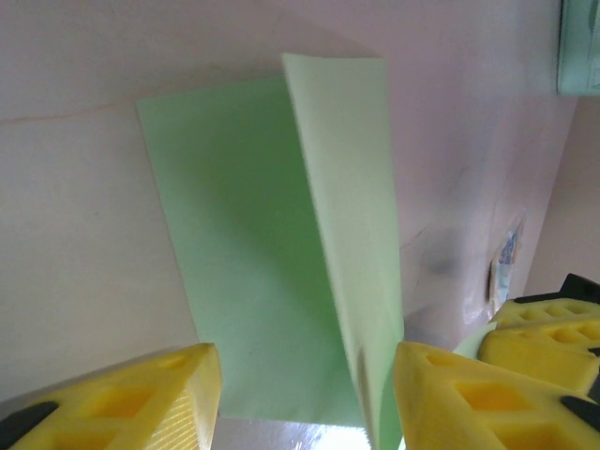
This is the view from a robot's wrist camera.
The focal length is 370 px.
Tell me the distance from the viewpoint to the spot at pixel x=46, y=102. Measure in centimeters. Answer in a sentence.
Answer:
From the viewpoint of this photo, the spot at pixel x=46, y=102 is 7 centimeters away.
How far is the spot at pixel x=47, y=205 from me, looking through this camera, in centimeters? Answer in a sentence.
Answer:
From the viewpoint of this photo, the spot at pixel x=47, y=205 is 7 centimeters away.
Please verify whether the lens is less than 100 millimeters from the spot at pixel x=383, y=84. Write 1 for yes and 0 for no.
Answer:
0
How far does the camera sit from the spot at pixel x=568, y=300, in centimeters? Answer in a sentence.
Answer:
The distance from the camera to the spot at pixel x=568, y=300 is 18 centimeters.
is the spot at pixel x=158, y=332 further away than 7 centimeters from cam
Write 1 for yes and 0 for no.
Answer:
1
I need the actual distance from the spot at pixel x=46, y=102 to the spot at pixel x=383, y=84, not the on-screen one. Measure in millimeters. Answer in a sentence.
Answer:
The Euclidean distance from the spot at pixel x=46, y=102 to the spot at pixel x=383, y=84 measures 116 millimeters.
